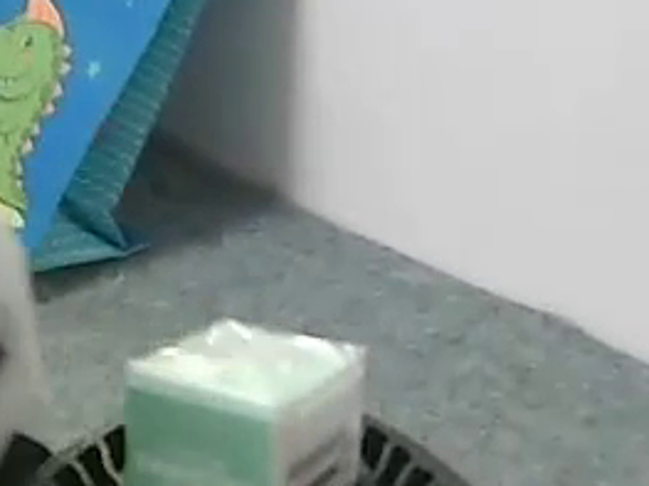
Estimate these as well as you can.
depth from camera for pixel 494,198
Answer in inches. 20.8
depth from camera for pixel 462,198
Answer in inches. 21.3
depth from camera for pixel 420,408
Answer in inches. 18.2
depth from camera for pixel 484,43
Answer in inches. 19.6
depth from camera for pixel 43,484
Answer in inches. 4.1
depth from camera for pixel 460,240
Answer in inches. 21.8
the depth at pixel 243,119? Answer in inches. 24.8
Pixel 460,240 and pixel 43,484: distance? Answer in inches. 18.0
